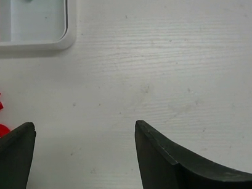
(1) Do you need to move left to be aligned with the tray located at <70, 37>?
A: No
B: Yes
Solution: B
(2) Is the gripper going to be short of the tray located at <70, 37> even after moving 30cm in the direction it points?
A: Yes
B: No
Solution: B
